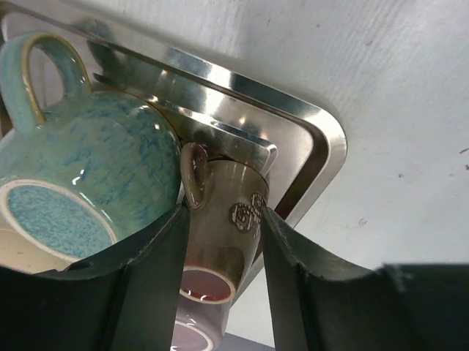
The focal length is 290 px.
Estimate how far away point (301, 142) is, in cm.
19.6
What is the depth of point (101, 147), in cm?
14.6
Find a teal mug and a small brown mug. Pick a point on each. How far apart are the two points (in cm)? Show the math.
Teal mug: pixel (90, 175), depth: about 14.1 cm
Small brown mug: pixel (227, 194), depth: about 19.2 cm
Offset across the image: about 6.8 cm
Depth offset = 19.2 - 14.1 = 5.1 cm
Distance = sqrt(offset across the image^2 + depth offset^2) = sqrt(6.8^2 + 5.1^2) = 8.5 cm
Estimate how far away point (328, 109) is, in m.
0.180
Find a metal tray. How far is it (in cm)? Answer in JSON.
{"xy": [250, 122], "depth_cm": 19.4}
